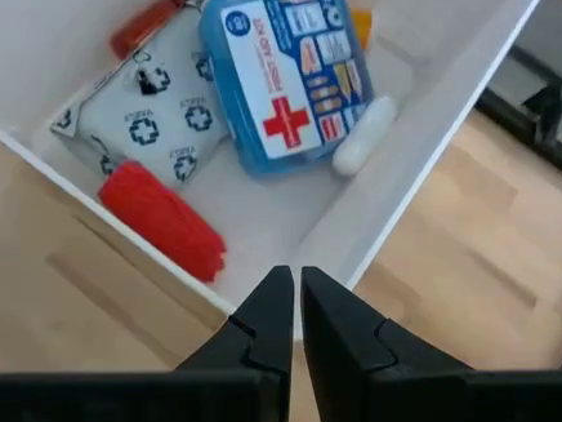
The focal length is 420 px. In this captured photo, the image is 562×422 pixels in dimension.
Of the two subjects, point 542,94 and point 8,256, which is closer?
point 8,256

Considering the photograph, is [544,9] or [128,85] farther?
[544,9]

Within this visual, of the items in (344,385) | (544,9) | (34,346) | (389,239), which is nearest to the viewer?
(344,385)

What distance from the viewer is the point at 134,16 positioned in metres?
0.410

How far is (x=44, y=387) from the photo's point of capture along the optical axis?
0.105ft

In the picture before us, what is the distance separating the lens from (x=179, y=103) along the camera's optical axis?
368mm

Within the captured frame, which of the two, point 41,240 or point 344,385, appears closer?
point 344,385

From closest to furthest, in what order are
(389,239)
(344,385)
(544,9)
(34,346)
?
(344,385) < (34,346) < (389,239) < (544,9)

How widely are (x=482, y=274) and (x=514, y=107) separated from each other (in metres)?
0.191

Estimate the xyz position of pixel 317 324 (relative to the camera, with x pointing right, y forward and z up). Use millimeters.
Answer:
(7, 85, -23)

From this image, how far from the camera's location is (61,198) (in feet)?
1.231

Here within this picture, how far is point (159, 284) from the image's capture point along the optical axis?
365 mm

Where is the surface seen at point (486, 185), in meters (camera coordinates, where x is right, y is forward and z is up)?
(0.215, 0.444, 0.027)

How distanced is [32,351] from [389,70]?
1.420ft

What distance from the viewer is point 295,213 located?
0.395m

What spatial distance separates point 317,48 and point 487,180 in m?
0.228

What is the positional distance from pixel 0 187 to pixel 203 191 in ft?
0.602

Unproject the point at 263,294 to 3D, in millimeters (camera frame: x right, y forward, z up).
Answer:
(-4, 85, -17)

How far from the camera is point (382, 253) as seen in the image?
408 millimetres

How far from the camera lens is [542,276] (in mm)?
424

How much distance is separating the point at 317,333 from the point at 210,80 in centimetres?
33.5

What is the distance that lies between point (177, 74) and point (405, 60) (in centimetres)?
24.3

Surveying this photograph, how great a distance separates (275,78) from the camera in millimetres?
361
